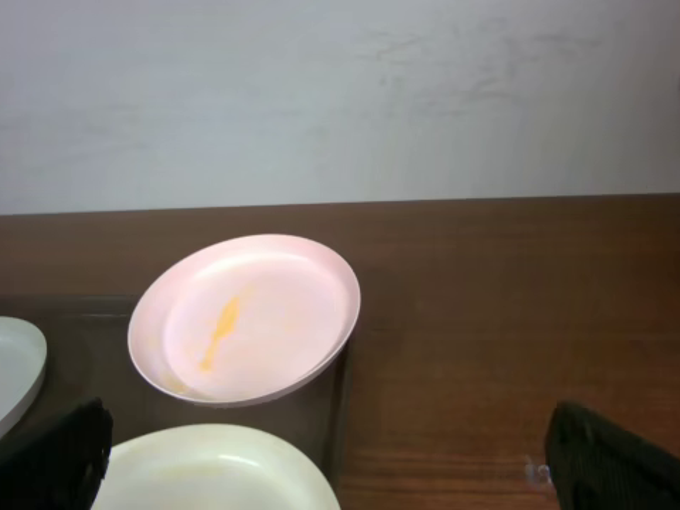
[request] Tell me how far into the scene point x=534, y=408 sits, measured from the camera.
[reply] Close to 30.5 centimetres.
[request] Distance of point x=91, y=274 from camera < 20 centimetres? Yes or no?
[reply] No.
[request] What's the depth to point x=663, y=70?
[reply] I'd estimate 52.4 centimetres.
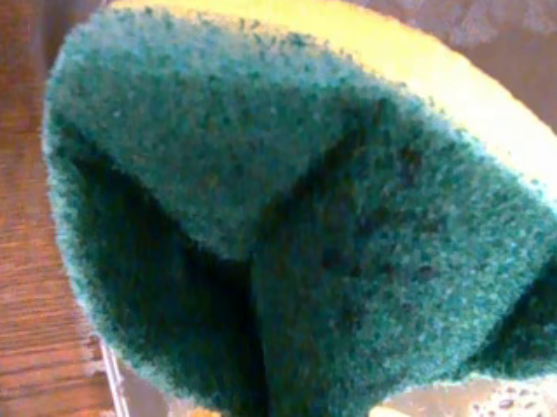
[request] Tell me how far into the scene point x=425, y=11 sits, measured from the camera.
[reply] Close to 16.5 centimetres.
[request] Distance of point x=252, y=150 from camera < 4.5 centimetres? Yes or no?
[reply] No.
[request] What's the depth to point x=336, y=379?
[reply] I'd estimate 7.0 centimetres.
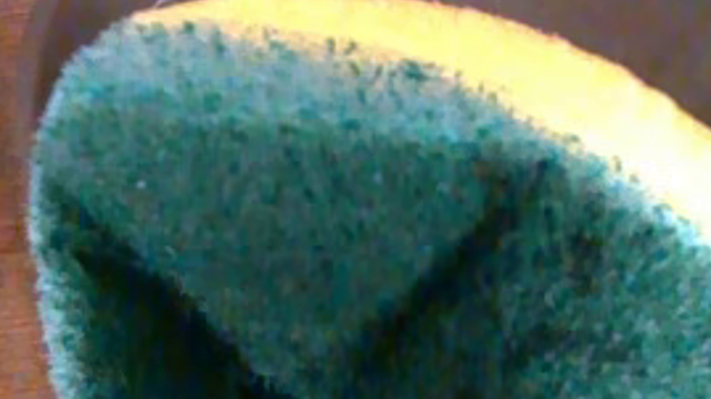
[request] Tell me how far into the scene point x=704, y=59 sits, measured from the camera.
[reply] Close to 17.3 centimetres.
[request] Distance of point x=22, y=257 from camera < 30 centimetres? Yes or no?
[reply] Yes.
[request] What's the depth to point x=469, y=278?
[reply] I'd estimate 6.2 centimetres.
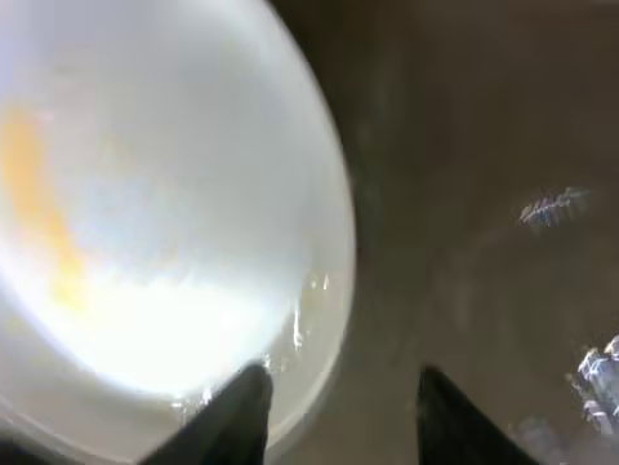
[request] Tell me how far into the scene point x=206, y=103 sits, measured from the camera.
[reply] Close to 12.7 centimetres.
[request] Distance of point x=611, y=416 from camera < 20 centimetres? Yes or no?
[reply] Yes.
[request] What's the depth to point x=377, y=283?
[reply] I'd estimate 12.5 centimetres.
